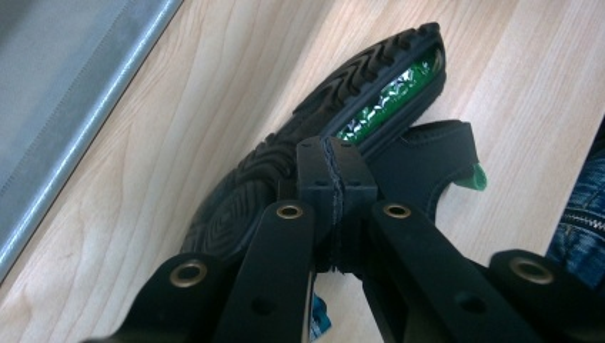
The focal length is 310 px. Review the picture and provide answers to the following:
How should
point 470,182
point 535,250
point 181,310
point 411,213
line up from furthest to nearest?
1. point 535,250
2. point 470,182
3. point 411,213
4. point 181,310

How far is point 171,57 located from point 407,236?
0.608 ft

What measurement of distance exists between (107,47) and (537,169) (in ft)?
0.922

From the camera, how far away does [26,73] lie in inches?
7.41

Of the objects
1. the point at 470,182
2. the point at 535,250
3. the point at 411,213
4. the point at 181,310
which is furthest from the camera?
the point at 535,250

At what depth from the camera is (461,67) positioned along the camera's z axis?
20.1cm

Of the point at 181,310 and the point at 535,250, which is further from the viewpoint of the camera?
the point at 535,250

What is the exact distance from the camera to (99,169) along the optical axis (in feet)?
0.604

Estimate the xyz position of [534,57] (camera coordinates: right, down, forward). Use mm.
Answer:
(154, -76, 204)

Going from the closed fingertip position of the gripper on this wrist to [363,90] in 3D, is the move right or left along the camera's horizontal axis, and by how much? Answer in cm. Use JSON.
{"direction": "right", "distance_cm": 2.3}

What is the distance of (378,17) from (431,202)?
0.135m

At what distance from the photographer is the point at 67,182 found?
18.2cm

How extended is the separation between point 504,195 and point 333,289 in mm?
121

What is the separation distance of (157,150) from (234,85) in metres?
0.062

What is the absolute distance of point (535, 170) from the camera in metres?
0.195

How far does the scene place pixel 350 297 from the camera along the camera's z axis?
180 mm

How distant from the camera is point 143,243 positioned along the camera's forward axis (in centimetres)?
18.0

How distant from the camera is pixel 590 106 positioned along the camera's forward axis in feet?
0.662

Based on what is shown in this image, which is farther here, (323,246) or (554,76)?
(554,76)

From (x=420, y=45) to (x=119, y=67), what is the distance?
0.175 m

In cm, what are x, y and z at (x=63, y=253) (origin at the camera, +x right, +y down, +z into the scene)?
(-13.8, 4.7, 17.7)

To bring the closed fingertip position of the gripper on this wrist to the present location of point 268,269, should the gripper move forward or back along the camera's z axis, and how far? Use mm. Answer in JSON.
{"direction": "back", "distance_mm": 47}

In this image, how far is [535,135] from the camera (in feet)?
0.649

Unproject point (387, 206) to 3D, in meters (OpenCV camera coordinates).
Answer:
(0.022, 0.009, 0.082)

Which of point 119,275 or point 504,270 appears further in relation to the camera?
point 119,275

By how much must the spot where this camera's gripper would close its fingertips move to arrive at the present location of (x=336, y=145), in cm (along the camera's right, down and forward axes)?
(0.8, -0.5, 0.8)

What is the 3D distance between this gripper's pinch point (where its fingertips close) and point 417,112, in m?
0.067
